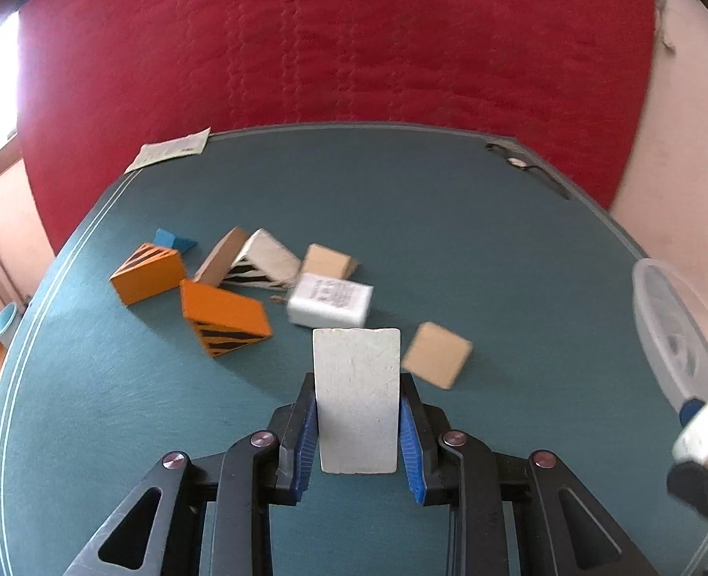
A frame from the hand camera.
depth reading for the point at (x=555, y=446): 0.126 m
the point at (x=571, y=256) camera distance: 0.254 m
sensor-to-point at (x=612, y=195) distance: 0.673 m
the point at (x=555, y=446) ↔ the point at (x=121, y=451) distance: 0.245 m
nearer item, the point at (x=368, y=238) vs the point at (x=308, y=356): The point at (x=308, y=356)
